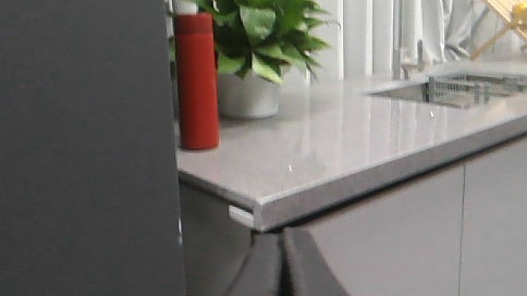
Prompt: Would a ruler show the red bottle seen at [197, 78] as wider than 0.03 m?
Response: Yes.

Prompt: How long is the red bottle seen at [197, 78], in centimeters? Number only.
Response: 23.6

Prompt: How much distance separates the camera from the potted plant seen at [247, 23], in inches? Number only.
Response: 41.0

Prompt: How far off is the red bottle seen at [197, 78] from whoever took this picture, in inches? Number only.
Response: 35.7

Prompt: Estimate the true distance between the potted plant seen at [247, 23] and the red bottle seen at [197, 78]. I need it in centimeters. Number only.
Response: 19.4

